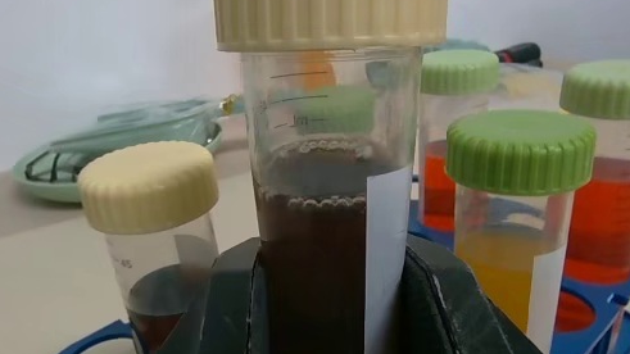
**Question:** What's the grasp width for the green cap at x=503, y=151?
**Answer:** It measures about 34 mm.

**Question:** What's the range from the camera to the green cap at x=503, y=151?
**Answer:** Depth: 118 mm.

